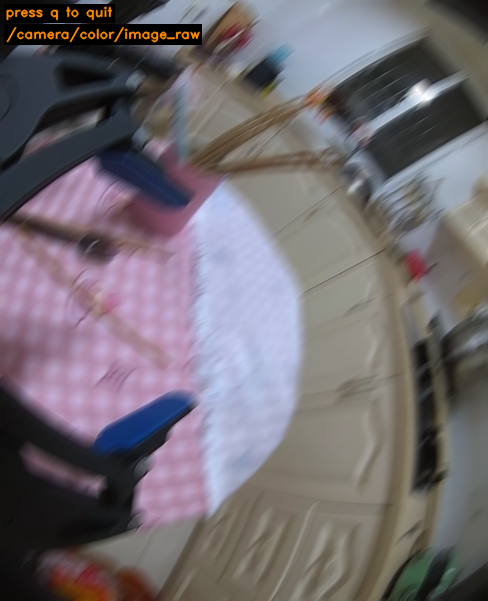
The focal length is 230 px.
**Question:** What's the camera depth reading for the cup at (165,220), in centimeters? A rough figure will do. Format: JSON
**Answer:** {"result_cm": 25}

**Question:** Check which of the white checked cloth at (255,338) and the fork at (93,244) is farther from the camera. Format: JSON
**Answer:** {"result": "white checked cloth"}

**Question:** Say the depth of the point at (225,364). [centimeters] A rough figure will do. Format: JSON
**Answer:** {"result_cm": 26}

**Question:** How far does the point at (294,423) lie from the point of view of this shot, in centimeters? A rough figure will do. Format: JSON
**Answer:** {"result_cm": 77}

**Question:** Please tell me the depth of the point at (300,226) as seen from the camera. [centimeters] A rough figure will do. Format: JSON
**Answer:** {"result_cm": 124}

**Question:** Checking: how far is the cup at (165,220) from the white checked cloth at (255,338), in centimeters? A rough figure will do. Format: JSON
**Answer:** {"result_cm": 19}

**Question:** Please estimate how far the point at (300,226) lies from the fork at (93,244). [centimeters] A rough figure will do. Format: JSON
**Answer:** {"result_cm": 118}

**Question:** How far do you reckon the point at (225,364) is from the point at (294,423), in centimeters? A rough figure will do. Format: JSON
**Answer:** {"result_cm": 66}

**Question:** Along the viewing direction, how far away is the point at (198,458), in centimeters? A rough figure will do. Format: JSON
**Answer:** {"result_cm": 19}

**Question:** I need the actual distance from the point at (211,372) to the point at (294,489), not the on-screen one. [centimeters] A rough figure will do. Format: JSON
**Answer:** {"result_cm": 60}

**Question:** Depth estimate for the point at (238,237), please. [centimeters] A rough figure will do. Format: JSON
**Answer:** {"result_cm": 38}

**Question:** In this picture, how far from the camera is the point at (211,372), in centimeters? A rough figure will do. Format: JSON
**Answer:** {"result_cm": 24}

